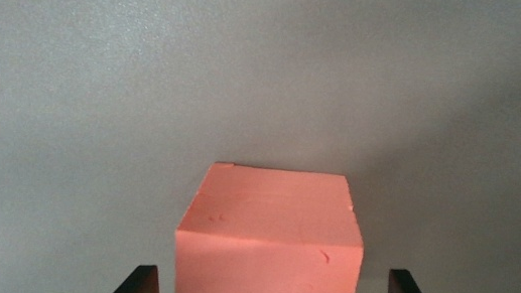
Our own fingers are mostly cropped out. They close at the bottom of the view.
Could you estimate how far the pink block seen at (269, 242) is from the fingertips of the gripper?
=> around 5.1 centimeters
